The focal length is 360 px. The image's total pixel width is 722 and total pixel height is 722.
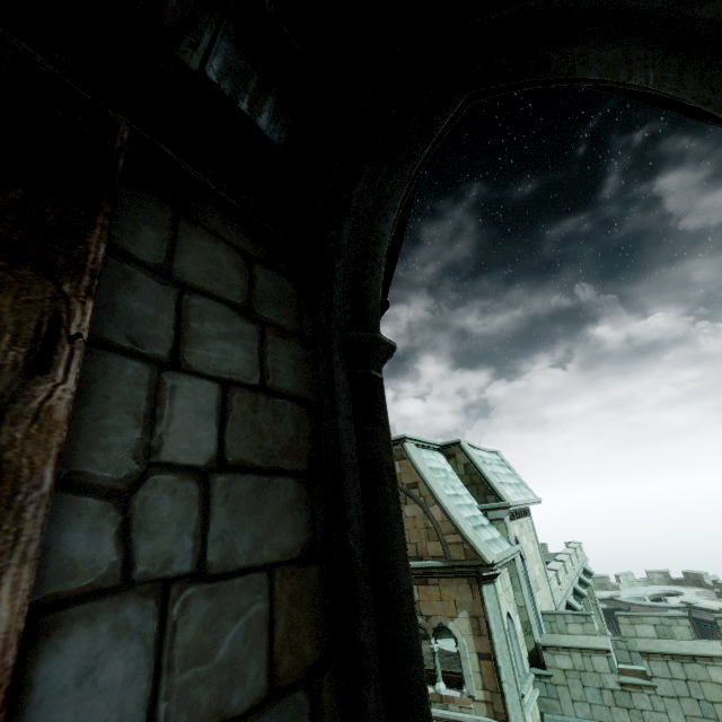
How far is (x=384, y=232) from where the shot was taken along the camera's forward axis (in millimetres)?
2016

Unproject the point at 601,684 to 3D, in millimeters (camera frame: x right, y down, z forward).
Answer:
(7433, 9974, 11141)

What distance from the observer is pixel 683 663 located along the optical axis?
406 inches

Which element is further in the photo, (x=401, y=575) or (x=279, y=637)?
(x=401, y=575)

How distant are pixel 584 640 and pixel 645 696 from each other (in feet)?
5.74

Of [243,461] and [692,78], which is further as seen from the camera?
[692,78]

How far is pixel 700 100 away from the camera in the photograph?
4.36ft

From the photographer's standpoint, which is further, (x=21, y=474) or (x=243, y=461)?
(x=243, y=461)

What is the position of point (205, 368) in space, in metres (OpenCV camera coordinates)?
(-0.52, 0.02, 1.21)

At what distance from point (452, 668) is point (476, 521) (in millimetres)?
6018

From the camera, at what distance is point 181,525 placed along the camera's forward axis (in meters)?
0.99

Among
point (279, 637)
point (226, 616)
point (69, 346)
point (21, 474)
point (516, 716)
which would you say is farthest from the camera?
point (516, 716)

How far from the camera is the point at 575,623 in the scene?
571 inches

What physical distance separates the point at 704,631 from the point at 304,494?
5018 cm

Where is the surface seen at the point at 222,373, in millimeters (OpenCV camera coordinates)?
(-481, 45, 1257)

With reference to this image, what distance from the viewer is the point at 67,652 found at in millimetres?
725

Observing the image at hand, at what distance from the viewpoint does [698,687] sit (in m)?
10.0

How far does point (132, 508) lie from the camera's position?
0.90 metres

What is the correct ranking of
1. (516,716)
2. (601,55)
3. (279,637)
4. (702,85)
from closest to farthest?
(279,637) → (702,85) → (601,55) → (516,716)

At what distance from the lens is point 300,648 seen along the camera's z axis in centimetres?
117

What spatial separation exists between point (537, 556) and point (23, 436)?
21.7 meters

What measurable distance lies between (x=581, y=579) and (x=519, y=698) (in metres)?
17.5

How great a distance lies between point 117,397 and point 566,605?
81.5ft
